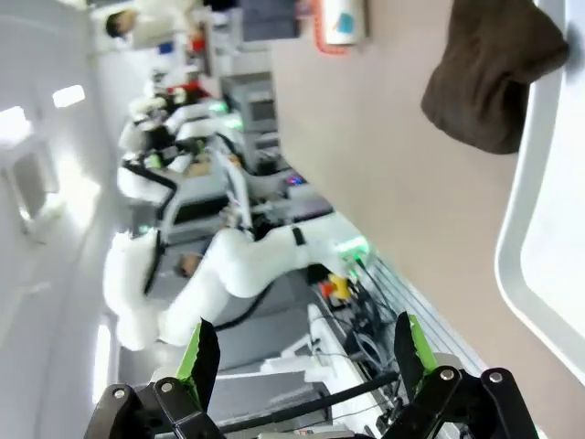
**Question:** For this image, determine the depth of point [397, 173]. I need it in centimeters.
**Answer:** Roughly 43.9 centimeters.

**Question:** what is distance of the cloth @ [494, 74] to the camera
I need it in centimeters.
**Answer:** Roughly 22.0 centimeters.

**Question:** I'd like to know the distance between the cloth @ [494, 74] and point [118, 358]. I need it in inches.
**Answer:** Roughly 148.4 inches.

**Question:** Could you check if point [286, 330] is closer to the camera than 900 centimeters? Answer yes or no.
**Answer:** Yes.

